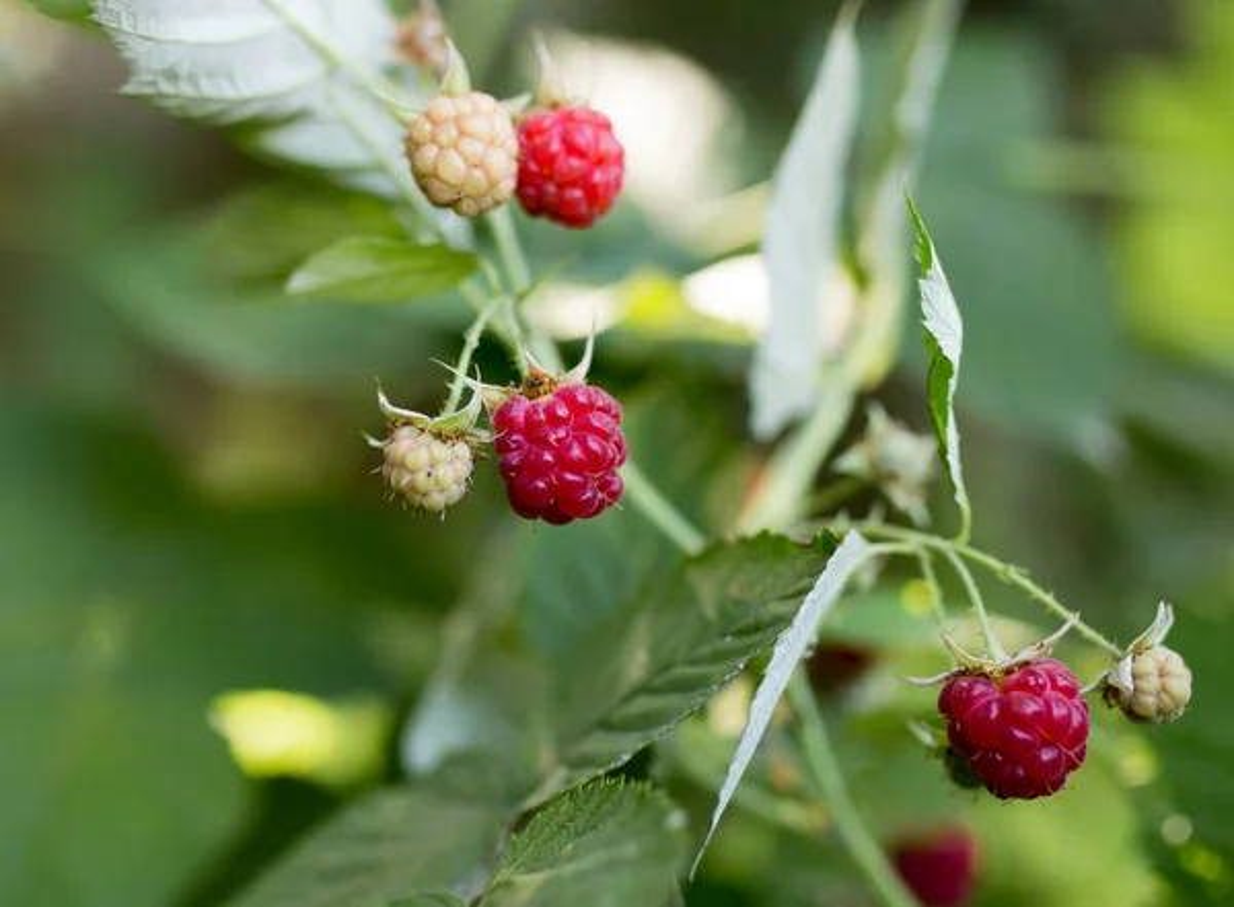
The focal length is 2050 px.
Tell me how wide the ripe red raspberry near (1019,727) is. In centimeters, please. Tell me briefly.
The estimated width of the ripe red raspberry near (1019,727) is 1.6 cm.
Longest side of the thorny stem near (996,570) — how long? In centimeters, please. Tell me briefly.
The length of the thorny stem near (996,570) is about 3.4 cm.
Length of the green leaf near (942,365)? In centimeters, please. Tell me briefly.
End to end, the green leaf near (942,365) spans about 3.6 cm.
Find the distance between the ripe red raspberry near (1019,727) and the camera. In centimeters, please. Tell me briefly.
The distance from the camera to the ripe red raspberry near (1019,727) is 21.1 cm.
Can you tell how far the green leaf near (942,365) is from the camera? In centimeters, please. Tell me briefly.
Seen from the camera, the green leaf near (942,365) lies at a depth of 21.7 cm.
